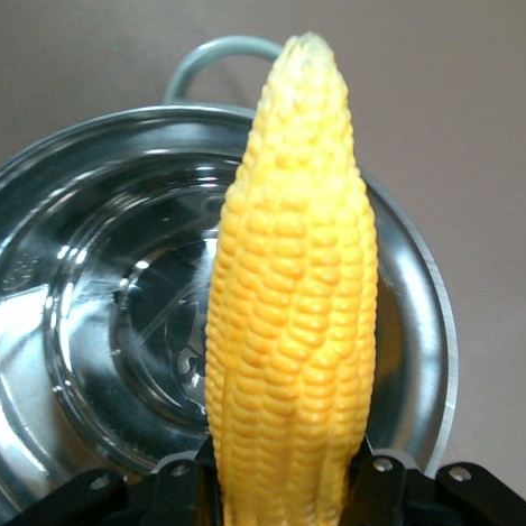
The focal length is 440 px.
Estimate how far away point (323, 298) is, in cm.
10.5
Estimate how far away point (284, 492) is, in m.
0.117
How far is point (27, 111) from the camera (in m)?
0.289
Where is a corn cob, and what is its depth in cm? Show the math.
Location: (292, 315)
Edge pixels: (212, 283), (377, 289)
Apparent size = sqrt((377 - 212)^2 + (289 - 283)^2) = 165 px
Physical size ≈ 4.2 cm
Depth = focal length * physical size / apparent size = 440 * 4.2 / 165 = 11.2 cm
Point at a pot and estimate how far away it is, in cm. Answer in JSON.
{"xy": [72, 337], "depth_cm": 24.0}
